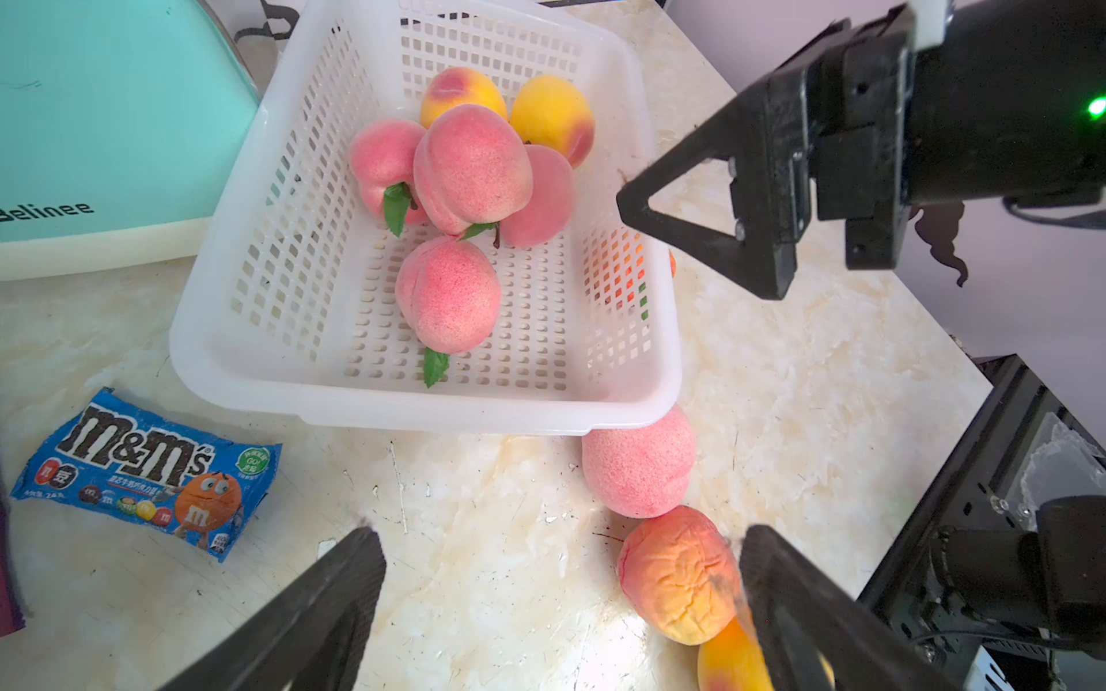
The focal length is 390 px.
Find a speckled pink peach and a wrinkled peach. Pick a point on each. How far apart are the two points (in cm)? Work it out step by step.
Speckled pink peach: at (447, 284), depth ≈ 24.5 cm
Wrinkled peach: at (677, 562), depth ≈ 23.5 cm
Offset in the image plane ≈ 21.5 cm
Depth offset = 24.5 − 23.5 = 1.0 cm
Total distance = √(offset in the image plane² + depth offset²) = √(21.5² + 1.0²) = 21.5 cm
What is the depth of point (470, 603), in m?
0.251
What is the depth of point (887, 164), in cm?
11.6
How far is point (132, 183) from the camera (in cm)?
22.9
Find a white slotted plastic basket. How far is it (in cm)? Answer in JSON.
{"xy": [290, 337], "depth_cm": 24.0}
